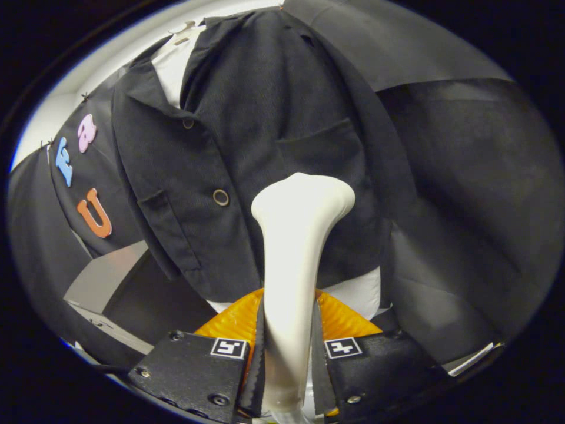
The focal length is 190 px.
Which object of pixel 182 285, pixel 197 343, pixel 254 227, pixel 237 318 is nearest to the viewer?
pixel 197 343

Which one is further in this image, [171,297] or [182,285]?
[182,285]

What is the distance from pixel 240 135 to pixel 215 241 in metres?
0.167

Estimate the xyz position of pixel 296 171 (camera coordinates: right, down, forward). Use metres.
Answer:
(0.016, -0.053, 0.214)

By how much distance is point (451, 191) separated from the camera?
0.277 meters

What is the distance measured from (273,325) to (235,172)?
19.2 cm

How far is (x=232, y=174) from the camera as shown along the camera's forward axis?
22.4cm

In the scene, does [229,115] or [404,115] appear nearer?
[229,115]

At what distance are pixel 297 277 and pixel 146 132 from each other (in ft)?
0.974

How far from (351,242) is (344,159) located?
0.389 feet

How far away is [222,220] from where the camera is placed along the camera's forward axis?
0.244 metres

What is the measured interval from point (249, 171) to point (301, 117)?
0.095 meters

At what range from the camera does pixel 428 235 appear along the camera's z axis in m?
0.437

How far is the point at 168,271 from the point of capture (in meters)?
0.343

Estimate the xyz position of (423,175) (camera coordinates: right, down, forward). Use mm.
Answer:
(329, -100, 347)

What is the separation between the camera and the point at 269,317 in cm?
10.0

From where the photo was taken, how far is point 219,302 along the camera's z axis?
304 mm

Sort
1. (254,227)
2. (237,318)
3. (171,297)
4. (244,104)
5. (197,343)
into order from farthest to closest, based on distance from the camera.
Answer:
1. (171,297)
2. (254,227)
3. (244,104)
4. (237,318)
5. (197,343)

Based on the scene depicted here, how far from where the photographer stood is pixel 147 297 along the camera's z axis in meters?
0.305

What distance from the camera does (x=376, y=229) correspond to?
0.229 metres

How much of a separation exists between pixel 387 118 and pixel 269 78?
0.150 m

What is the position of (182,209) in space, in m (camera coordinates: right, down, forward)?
(-0.144, -0.004, 0.246)

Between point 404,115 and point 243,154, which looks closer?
point 243,154
